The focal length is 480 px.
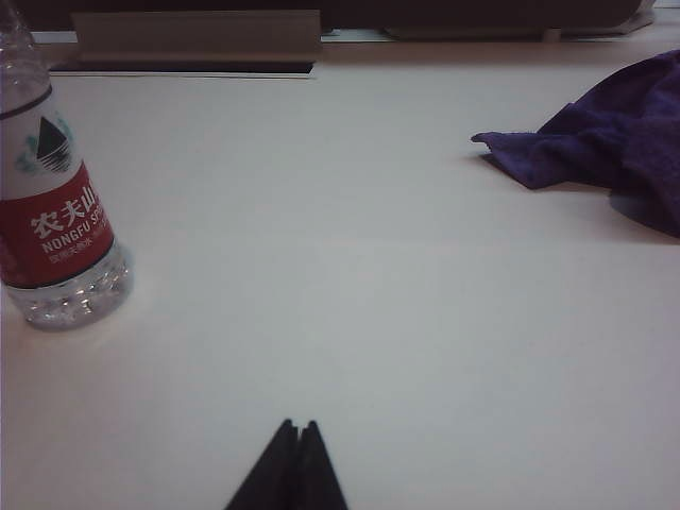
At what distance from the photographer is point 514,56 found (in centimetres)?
63.2

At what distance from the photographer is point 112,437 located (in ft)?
0.74

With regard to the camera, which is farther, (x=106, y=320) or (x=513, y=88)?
(x=513, y=88)

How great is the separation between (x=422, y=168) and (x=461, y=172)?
0.109 feet

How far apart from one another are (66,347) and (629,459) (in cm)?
28.6

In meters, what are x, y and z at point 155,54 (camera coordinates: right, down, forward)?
(-0.275, -0.288, 0.703)

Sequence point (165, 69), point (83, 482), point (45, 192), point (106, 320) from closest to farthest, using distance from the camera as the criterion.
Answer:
point (83, 482) → point (45, 192) → point (106, 320) → point (165, 69)

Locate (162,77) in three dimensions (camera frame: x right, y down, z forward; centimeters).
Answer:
(-23.7, -22.7, 62.5)

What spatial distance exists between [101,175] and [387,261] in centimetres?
27.3

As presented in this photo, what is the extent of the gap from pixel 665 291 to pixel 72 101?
24.24 inches

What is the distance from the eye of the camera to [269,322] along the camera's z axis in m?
0.28

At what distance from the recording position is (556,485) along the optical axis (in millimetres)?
201

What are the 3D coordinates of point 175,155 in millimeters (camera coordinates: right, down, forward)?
(-158, -91, 451)

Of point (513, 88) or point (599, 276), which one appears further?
point (513, 88)

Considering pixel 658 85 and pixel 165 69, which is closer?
pixel 658 85

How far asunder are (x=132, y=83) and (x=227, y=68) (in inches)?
4.76

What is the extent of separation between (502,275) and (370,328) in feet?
0.31

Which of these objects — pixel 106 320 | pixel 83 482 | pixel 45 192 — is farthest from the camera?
pixel 106 320

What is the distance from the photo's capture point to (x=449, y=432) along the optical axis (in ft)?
0.72

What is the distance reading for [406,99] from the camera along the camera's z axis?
53.8 centimetres

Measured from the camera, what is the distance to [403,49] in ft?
2.23

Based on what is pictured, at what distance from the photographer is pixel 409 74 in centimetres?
59.6

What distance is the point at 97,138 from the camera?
485 millimetres
